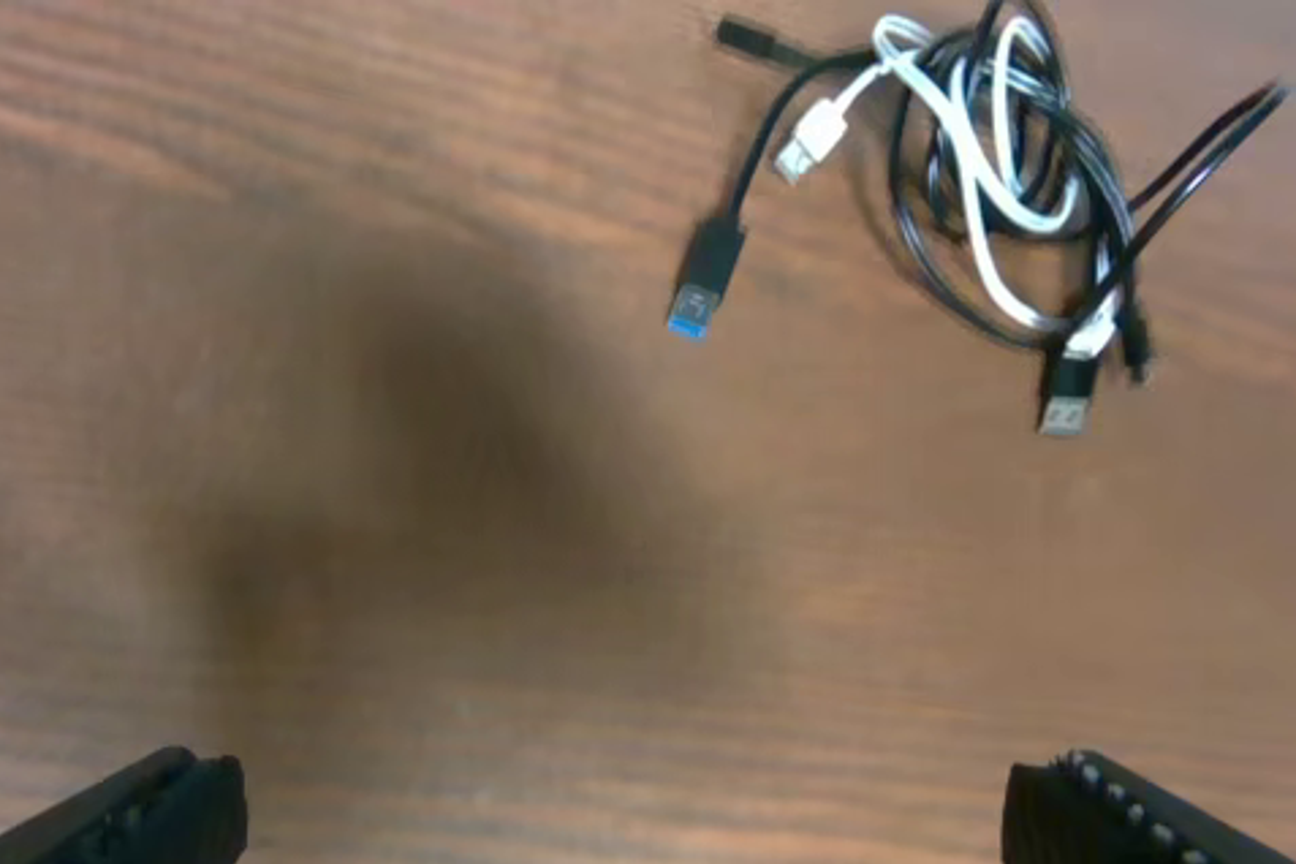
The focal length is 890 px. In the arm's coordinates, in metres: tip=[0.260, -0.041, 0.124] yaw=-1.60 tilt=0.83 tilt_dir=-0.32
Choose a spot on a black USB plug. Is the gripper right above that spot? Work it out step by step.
Black USB plug: at (718, 240)
Spot straight below the gripper: (461, 796)
Offset right in the image ≈ 0.070 m
Offset up in the image ≈ 0.171 m
Image right, in the arm's axes = (cos(yaw), sin(yaw)) = (cos(-1.60), sin(-1.60)) = (-0.029, -1.000)
Image up, in the arm's axes = (-sin(yaw), cos(yaw)) = (1.000, -0.029)
Move = offset right × image right + offset up × image up = 0.070 × (-0.029, -1.000) + 0.171 × (1.000, -0.029) = (0.169, -0.075) m
New position = tip + move = (0.260, -0.041) + (0.169, -0.075) = (0.429, -0.116) m
Distance to move = √(0.169² + (-0.075)²) = 0.185 m
Lined up (within 0.02 m)? 0.185 ≥ 0.02, so no
